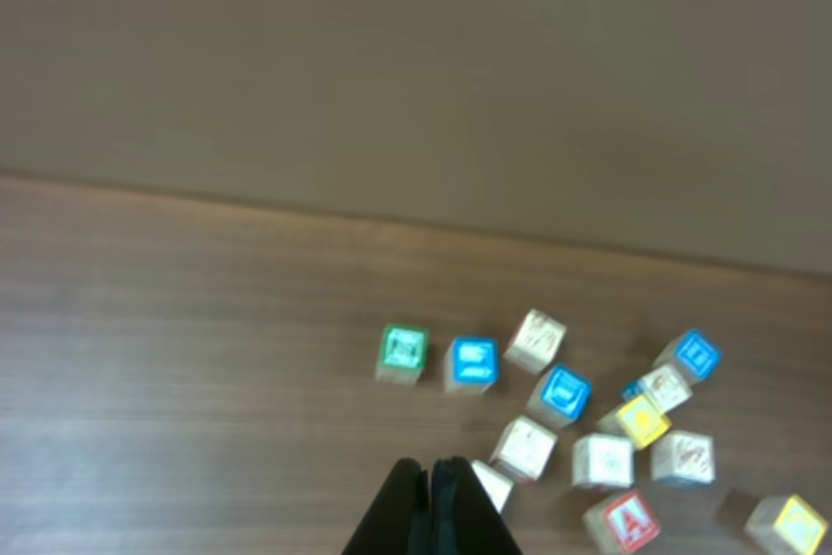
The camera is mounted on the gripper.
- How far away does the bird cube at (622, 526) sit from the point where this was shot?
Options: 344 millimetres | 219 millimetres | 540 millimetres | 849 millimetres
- 344 millimetres
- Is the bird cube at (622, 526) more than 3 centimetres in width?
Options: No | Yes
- Yes
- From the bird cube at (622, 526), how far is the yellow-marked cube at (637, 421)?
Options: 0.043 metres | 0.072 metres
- 0.072 metres
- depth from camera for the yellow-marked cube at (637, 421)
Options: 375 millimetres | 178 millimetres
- 375 millimetres
